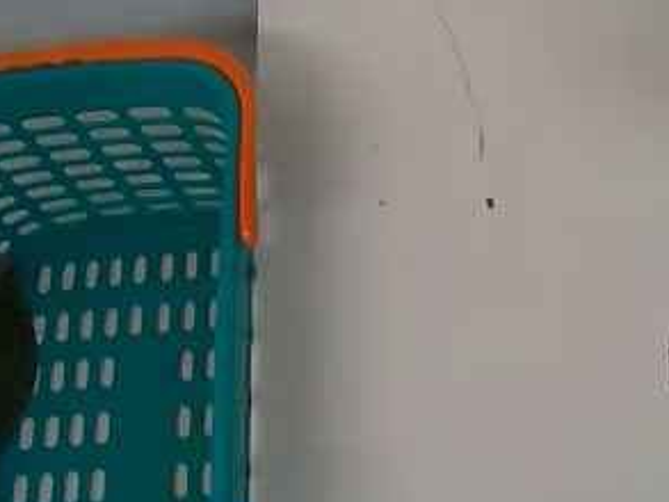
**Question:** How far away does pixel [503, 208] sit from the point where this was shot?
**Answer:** It's roughly 0.472 m from the lens.

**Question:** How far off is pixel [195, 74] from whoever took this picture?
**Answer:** Maybe 0.501 m.

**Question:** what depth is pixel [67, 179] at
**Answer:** About 0.625 m.

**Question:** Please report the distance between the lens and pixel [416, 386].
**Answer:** 0.450 m, roughly.

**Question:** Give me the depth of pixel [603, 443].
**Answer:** Pixel [603, 443] sits about 0.422 m away.

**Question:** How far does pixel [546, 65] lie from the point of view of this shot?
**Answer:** Pixel [546, 65] sits about 0.497 m away.

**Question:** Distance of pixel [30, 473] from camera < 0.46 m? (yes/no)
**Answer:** No

